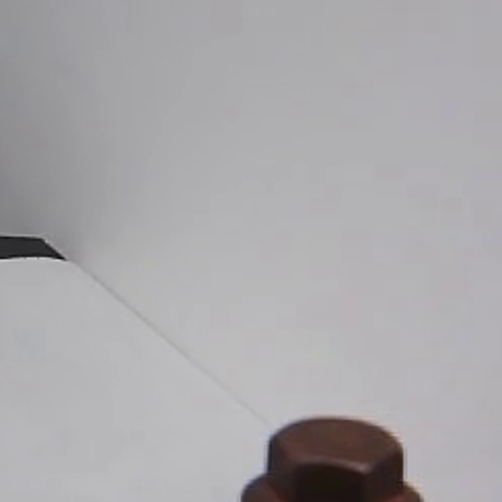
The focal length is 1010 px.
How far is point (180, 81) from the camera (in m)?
0.809
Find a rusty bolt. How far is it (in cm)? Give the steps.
Location: (334, 490)
Opposite edges: (254, 482), (404, 482)
Size in pixels = 404 − 254 = 150 px
True size ≈ 1.6 cm
Depth = focal length × true size ÷ size in pixels = 1010 × 1.6 ÷ 150 = 10.8 cm
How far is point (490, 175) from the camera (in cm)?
70.5
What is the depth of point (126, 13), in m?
0.819
